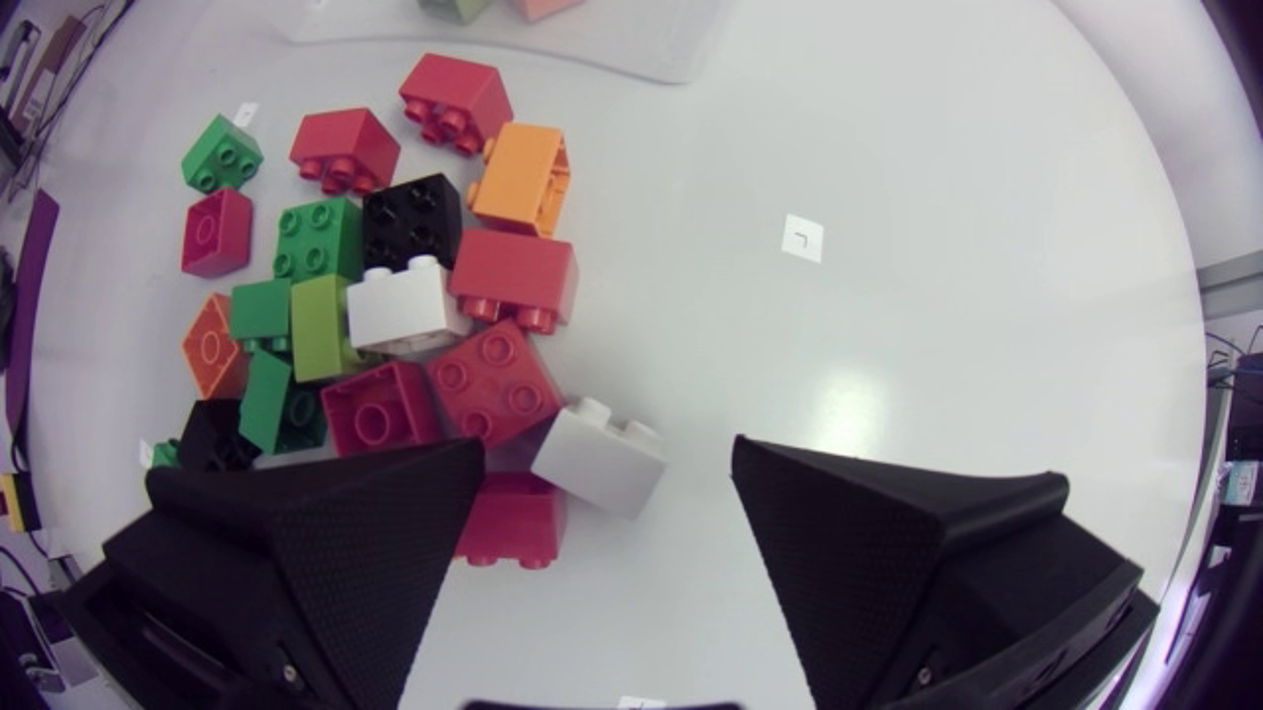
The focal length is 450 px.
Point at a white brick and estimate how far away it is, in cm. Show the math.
Pixel: (598, 458)
Endpoints: (548, 430), (656, 484)
Span in the image = √((656 - 548)² + (484 - 430)²) = 121 px
True span ≈ 3.2 cm
Depth = focal length × true span / span in the image = 450 × 3.2 / 121 = 11.9 cm
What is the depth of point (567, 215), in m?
0.153
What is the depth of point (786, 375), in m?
0.147
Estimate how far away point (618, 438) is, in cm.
11.4
